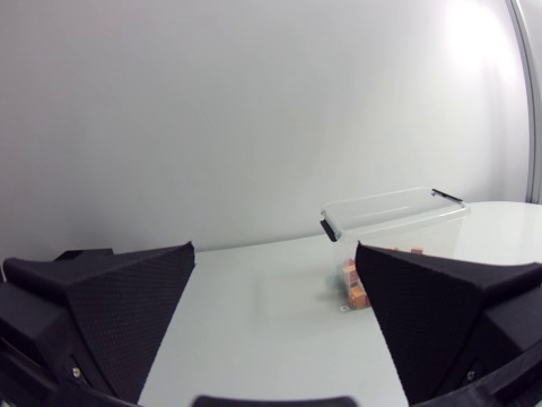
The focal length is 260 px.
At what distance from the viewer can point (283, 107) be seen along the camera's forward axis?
2.382 feet

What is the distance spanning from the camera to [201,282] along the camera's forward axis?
63.3 centimetres

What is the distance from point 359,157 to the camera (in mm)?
785

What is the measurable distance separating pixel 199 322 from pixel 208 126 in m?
0.54

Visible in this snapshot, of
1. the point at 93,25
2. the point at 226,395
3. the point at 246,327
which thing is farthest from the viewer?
the point at 93,25

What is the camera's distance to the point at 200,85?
2.257 feet

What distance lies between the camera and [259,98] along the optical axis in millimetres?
714

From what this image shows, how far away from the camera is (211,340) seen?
424 millimetres

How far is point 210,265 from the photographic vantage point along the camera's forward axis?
72.1 cm

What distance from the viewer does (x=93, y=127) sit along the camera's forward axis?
688mm

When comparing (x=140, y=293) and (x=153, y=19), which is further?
(x=153, y=19)

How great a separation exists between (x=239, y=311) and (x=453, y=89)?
104.2cm

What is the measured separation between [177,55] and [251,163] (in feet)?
1.36

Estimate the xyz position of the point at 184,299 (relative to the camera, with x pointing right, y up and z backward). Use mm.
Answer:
(-207, -232, -563)

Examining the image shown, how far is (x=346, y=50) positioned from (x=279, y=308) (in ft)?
2.49

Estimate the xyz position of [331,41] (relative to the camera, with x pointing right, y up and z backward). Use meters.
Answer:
(0.191, 0.507, -0.673)

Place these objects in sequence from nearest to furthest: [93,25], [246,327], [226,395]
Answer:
1. [226,395]
2. [246,327]
3. [93,25]

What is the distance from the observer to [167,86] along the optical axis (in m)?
0.68

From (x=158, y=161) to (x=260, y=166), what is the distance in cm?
32.2

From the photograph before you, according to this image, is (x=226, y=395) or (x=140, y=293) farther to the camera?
(x=226, y=395)

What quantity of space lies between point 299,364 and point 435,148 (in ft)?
2.79

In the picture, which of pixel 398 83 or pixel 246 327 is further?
pixel 398 83

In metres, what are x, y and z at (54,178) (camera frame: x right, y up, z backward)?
(-0.830, 0.077, -0.720)
